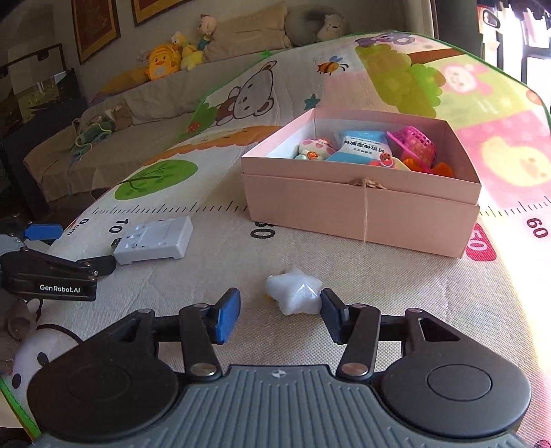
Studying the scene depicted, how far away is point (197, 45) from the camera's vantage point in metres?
1.24

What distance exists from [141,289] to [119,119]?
177.6 cm

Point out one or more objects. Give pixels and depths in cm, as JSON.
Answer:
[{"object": "white USB adapter block", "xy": [155, 241], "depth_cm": 22.4}, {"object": "white star", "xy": [294, 293], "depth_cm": 14.1}, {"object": "open pink box", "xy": [358, 214], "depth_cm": 19.7}, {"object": "play mat", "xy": [448, 303], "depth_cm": 15.0}, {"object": "blue packet", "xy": [362, 146], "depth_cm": 26.7}]

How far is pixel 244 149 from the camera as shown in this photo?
0.43 m

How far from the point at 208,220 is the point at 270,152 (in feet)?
0.32

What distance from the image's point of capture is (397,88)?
0.42m

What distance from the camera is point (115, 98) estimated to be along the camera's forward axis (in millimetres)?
1430

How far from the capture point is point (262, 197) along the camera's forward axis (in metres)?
0.23

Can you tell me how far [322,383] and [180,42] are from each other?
6.133 feet

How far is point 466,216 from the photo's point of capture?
0.504 ft

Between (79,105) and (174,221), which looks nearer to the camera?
(174,221)

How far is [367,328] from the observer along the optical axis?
0.250ft

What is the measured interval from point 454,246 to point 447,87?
1.305 ft

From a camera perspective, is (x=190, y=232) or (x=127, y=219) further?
(x=127, y=219)

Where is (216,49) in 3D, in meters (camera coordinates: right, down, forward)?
(-0.341, -0.987, 1.101)

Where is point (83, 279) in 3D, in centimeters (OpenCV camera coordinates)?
(-15.3, 3.7, 15.5)

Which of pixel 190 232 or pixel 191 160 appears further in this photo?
pixel 191 160

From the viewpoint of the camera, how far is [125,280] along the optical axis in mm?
213
